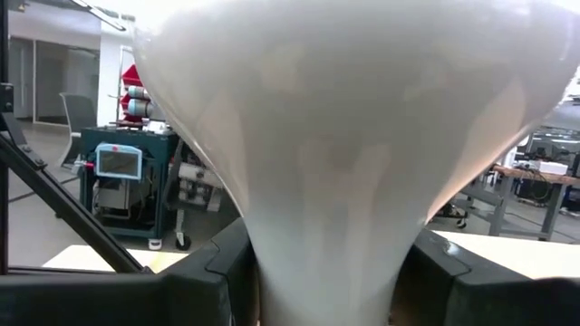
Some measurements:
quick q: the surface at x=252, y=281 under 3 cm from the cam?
no
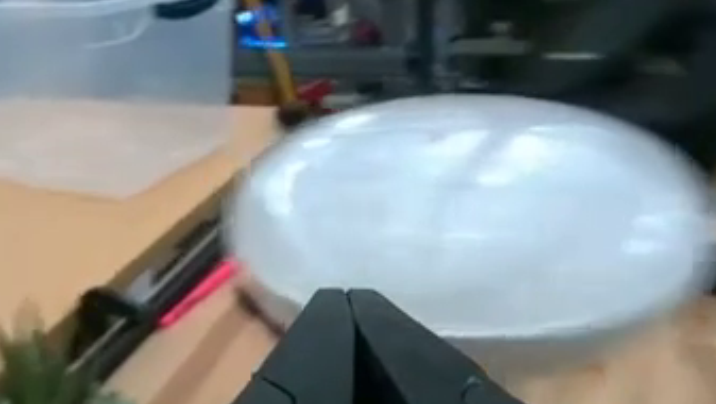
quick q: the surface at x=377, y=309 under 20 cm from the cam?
yes
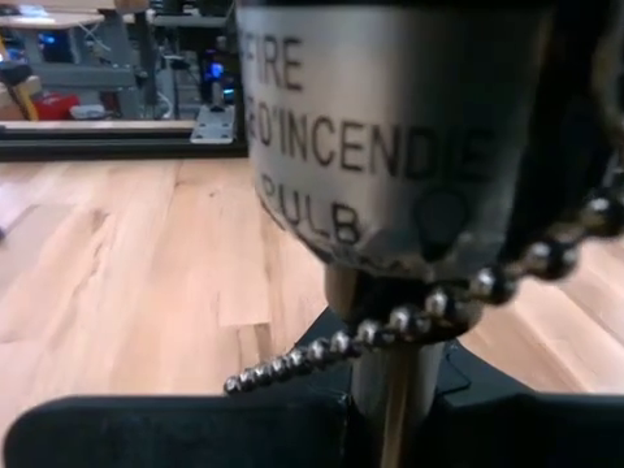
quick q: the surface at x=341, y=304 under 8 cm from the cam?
yes
